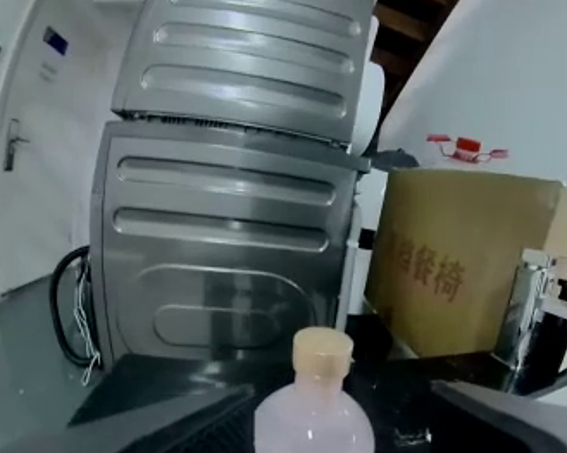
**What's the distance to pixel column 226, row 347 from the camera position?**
About 19.9 inches from the camera.

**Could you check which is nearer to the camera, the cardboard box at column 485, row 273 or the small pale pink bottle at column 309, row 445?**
The small pale pink bottle, by the look of it.

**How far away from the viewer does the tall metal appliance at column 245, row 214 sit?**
Roughly 19.3 inches.

